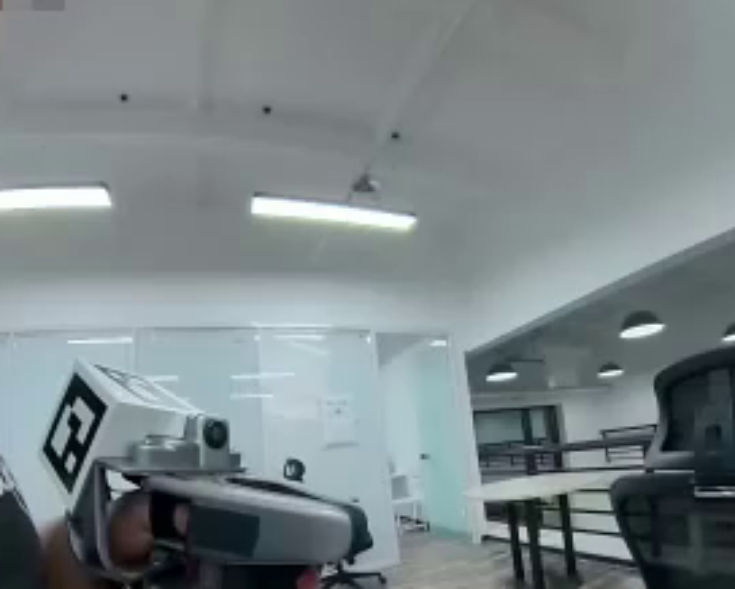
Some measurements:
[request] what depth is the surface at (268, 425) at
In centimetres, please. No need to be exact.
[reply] Approximately 346 centimetres.
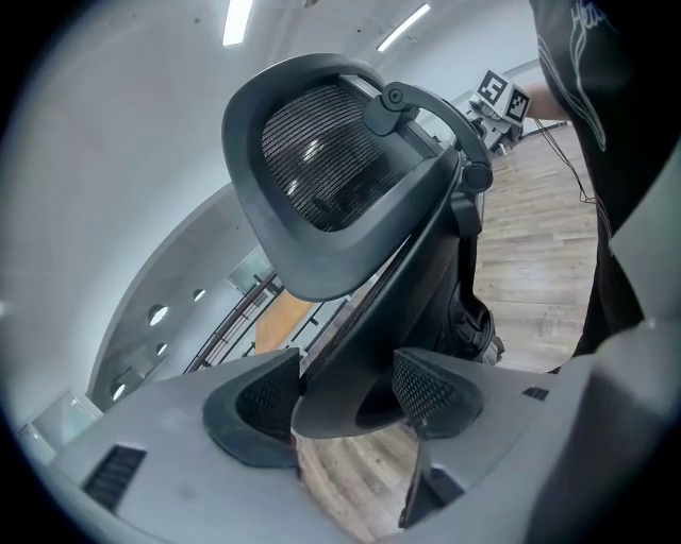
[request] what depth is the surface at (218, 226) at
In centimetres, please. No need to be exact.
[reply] Approximately 430 centimetres.
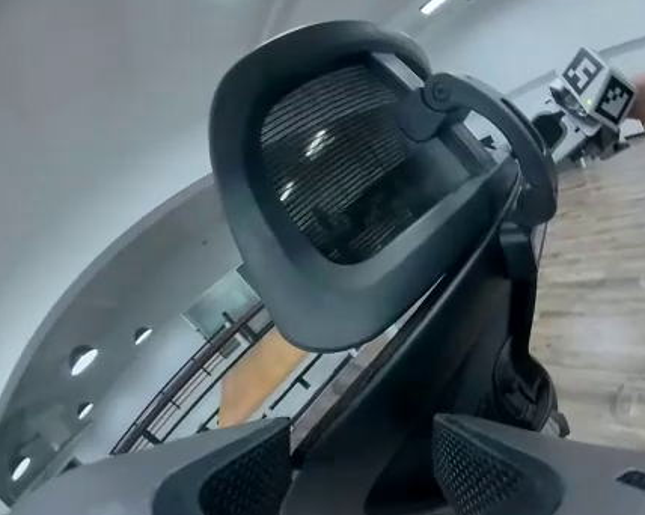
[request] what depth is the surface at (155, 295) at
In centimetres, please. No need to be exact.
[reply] Approximately 531 centimetres.
